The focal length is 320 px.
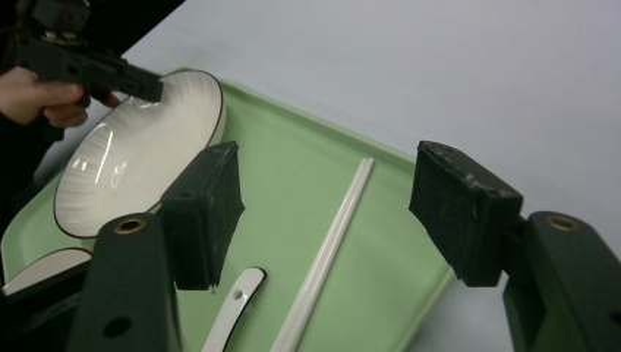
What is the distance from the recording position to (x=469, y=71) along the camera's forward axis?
224 millimetres

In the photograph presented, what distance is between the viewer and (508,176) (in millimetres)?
173

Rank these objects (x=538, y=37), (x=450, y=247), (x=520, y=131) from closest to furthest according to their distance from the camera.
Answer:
1. (x=450, y=247)
2. (x=520, y=131)
3. (x=538, y=37)

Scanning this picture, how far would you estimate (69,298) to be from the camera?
64 mm

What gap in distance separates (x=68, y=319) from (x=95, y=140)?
0.32 m

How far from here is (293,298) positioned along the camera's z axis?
179 mm

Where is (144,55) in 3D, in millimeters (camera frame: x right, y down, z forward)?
(-255, -186, 487)

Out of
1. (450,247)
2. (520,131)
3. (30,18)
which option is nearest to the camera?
(450,247)

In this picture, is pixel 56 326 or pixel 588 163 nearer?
pixel 56 326

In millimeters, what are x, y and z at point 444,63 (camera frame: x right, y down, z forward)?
(101, -84, 237)

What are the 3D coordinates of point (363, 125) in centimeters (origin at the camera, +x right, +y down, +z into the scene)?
(4.0, -3.7, 23.5)

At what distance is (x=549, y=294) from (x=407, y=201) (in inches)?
4.99

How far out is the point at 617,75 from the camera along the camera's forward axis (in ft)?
0.59

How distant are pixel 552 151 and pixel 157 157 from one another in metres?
0.32

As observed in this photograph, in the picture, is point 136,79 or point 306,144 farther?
point 136,79

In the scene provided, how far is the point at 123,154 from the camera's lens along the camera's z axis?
0.33 meters

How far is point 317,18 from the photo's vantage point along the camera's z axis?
1.138 ft

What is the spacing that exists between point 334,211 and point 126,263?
0.15m

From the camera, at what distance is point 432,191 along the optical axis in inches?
3.84

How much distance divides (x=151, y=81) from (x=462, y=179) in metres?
0.32

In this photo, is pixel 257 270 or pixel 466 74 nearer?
pixel 257 270

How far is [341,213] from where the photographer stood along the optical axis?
19.5 cm

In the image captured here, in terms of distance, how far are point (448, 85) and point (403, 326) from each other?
163 mm
